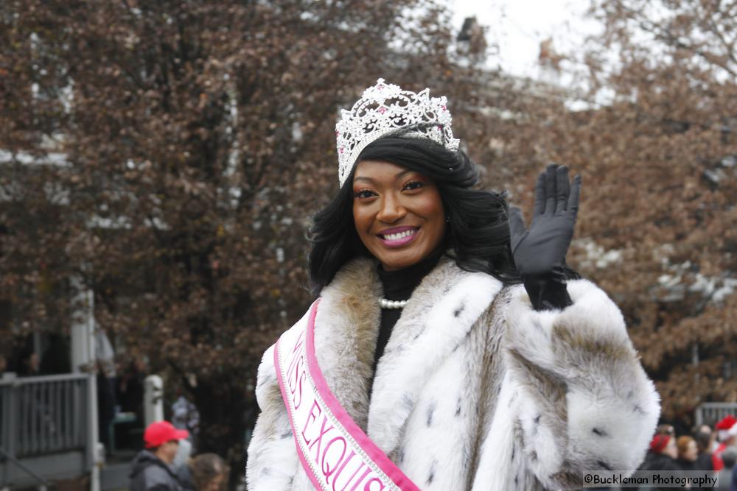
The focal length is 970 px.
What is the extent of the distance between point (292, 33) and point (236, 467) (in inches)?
162

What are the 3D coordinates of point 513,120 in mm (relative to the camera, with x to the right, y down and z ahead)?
(1522, -1317, 10234)

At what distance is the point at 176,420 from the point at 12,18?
4.54 meters

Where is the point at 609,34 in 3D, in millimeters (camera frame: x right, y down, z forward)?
(3075, -2695, 12406)

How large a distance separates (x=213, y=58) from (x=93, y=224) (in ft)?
6.25

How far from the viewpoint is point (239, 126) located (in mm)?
8500

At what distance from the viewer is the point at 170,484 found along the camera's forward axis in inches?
255

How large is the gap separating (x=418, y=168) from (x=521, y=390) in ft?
2.30

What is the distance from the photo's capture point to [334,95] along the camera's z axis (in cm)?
855

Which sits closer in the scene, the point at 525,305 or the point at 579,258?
the point at 525,305

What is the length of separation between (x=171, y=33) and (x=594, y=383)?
23.6 feet

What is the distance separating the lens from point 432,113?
278cm

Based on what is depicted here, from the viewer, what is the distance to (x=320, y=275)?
3027mm

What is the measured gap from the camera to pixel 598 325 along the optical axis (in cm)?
216

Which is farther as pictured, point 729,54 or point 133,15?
point 729,54

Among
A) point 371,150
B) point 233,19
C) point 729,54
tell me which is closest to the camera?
point 371,150

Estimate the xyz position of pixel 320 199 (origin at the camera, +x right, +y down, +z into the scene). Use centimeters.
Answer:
(-41, -39, 820)

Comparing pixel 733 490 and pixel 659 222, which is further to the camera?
pixel 659 222

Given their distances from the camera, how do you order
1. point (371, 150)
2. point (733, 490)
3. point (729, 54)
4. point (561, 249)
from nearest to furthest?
1. point (561, 249)
2. point (371, 150)
3. point (733, 490)
4. point (729, 54)

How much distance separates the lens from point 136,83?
8.80m

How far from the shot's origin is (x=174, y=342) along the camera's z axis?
26.0 ft

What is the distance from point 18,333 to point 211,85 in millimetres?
2987

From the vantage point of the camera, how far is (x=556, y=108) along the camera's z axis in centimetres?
1241
